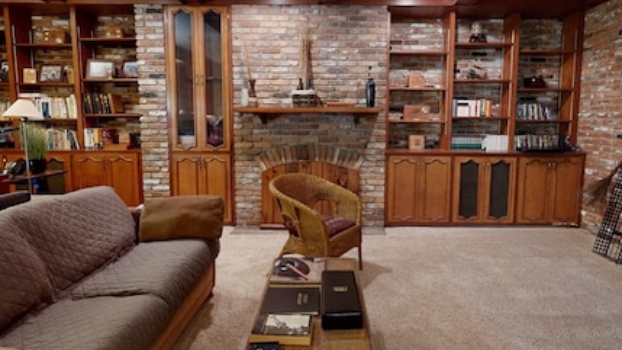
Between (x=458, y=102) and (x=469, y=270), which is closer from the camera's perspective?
(x=469, y=270)

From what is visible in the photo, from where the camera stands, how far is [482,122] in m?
4.15

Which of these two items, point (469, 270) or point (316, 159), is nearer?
point (469, 270)

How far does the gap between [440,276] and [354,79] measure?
2.24 meters

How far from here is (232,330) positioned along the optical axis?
2.24 metres

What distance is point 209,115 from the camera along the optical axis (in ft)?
13.2

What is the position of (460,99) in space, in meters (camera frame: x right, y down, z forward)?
(1.86, -0.94, 4.07)

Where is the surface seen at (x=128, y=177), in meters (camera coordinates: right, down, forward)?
(-2.16, 0.01, 4.28)

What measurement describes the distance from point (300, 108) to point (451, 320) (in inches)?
94.5

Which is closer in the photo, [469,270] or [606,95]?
[469,270]

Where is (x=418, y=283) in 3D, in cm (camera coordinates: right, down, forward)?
(85, 83, 271)

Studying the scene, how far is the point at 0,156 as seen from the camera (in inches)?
165

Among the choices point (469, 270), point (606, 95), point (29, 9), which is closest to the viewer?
point (469, 270)

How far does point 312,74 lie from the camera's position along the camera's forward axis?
383 centimetres

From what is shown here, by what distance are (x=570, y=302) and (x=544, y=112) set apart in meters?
2.50

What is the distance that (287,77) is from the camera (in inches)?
152

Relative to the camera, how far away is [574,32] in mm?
3700

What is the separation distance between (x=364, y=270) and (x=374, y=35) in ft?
8.22

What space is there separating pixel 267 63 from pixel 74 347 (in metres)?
3.12

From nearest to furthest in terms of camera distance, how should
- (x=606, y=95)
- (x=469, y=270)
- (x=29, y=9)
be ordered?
(x=469, y=270) → (x=606, y=95) → (x=29, y=9)

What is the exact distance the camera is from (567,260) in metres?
3.03

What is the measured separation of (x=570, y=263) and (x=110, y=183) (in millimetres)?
4903

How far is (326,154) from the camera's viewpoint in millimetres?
3981
